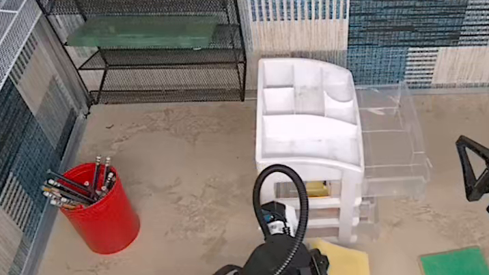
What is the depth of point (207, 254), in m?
0.980
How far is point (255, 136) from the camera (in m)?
0.806
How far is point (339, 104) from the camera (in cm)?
92.6
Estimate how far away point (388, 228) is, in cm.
101.0
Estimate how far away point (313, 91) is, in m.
0.950
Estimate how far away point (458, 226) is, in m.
1.006
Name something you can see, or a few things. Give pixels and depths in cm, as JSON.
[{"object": "clear plastic drawer", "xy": [396, 164], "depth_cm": 94.0}, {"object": "green sponge", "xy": [451, 269], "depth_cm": 93.0}]
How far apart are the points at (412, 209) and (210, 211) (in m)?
0.406
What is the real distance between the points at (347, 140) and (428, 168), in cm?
14.1
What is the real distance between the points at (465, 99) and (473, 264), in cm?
44.4
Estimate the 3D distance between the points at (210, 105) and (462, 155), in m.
0.742
